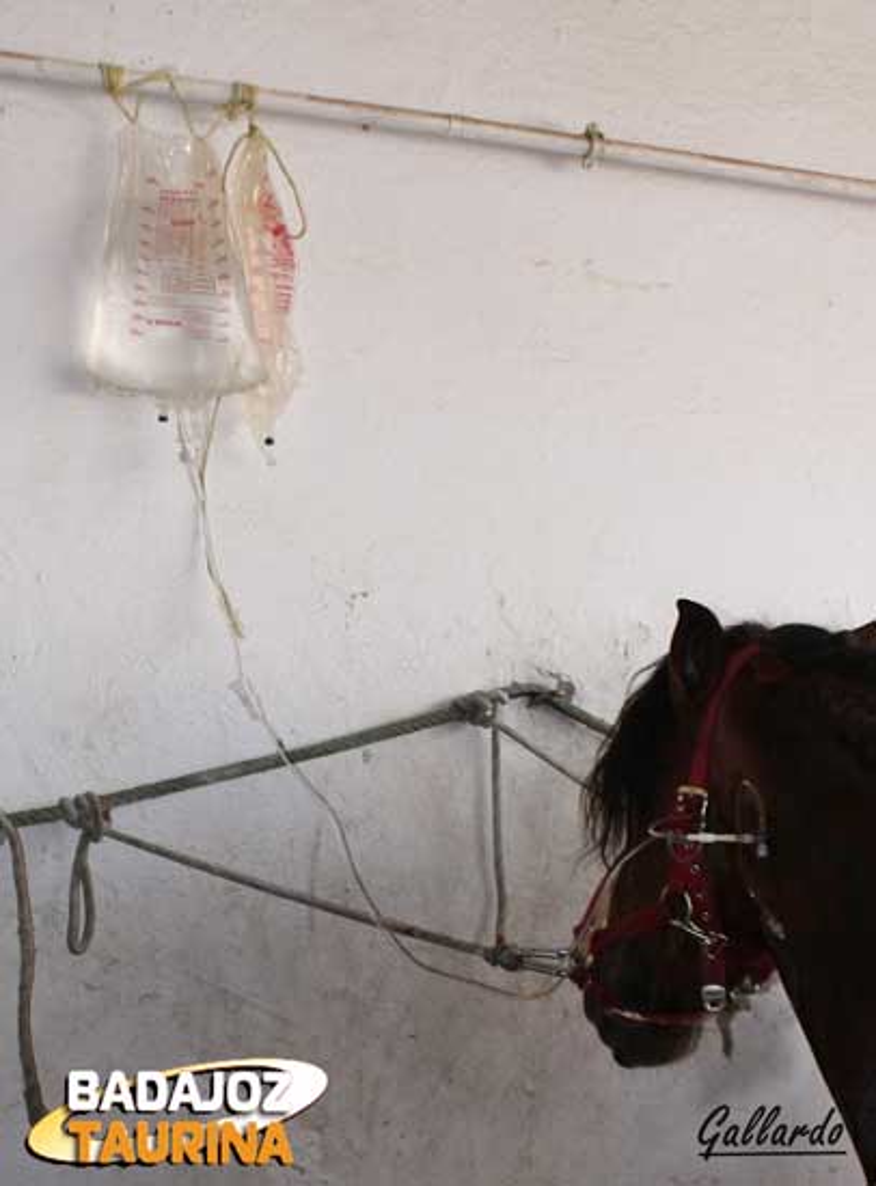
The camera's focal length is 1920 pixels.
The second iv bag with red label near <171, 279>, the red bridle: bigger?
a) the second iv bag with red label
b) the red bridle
b

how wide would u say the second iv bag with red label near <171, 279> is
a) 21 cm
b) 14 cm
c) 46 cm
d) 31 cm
a

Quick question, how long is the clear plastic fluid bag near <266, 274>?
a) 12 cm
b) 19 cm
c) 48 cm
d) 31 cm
c

